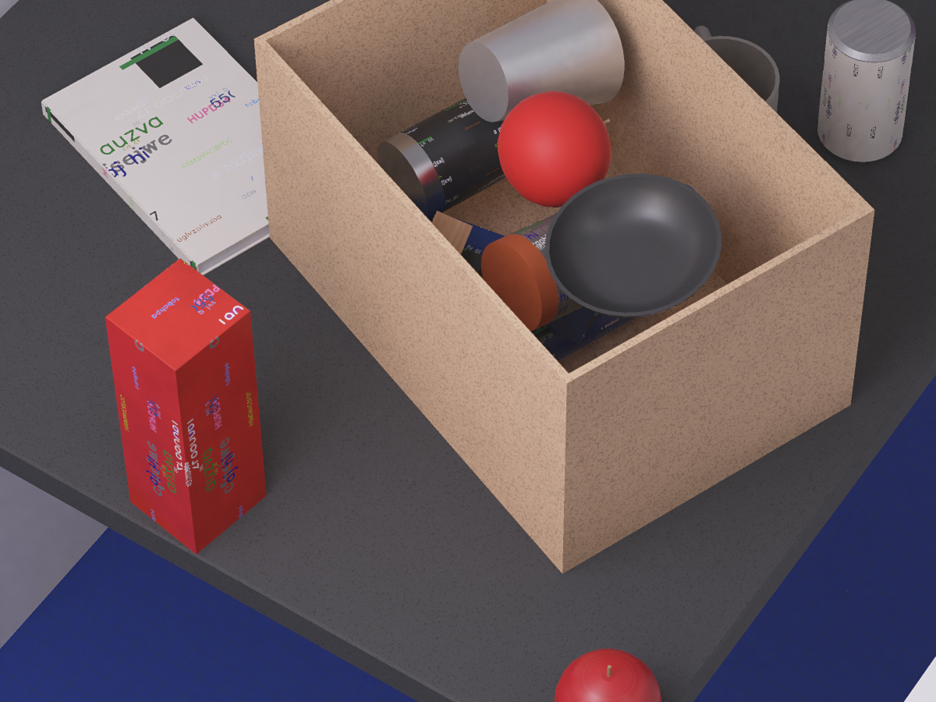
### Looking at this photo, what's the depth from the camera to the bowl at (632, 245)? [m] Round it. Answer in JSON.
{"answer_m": 2.6}

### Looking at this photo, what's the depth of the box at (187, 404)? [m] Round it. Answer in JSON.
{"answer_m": 2.5}

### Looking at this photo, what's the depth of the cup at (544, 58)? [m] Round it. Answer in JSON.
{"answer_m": 2.6}

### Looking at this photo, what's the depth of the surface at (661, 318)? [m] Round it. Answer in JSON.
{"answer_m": 2.7}

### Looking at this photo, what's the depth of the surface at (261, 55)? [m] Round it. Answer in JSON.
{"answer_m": 2.6}

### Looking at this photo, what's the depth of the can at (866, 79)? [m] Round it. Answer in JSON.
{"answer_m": 2.7}

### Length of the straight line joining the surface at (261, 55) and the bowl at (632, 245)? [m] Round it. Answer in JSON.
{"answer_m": 0.3}

